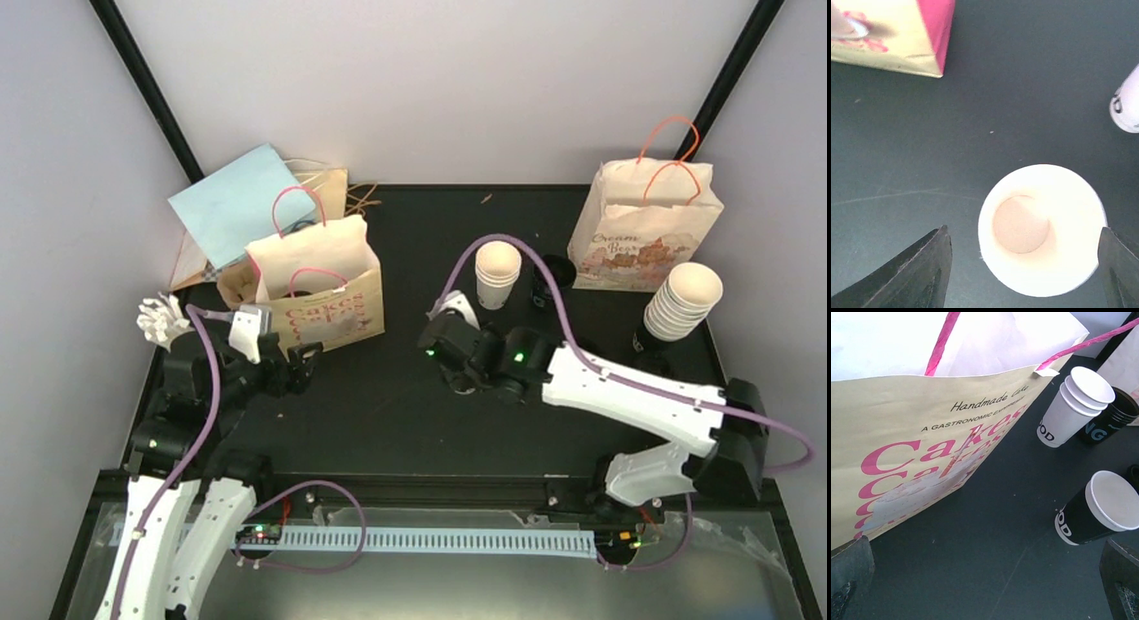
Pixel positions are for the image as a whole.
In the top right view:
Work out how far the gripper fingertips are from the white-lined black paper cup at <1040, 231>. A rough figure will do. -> Something like 183 mm.
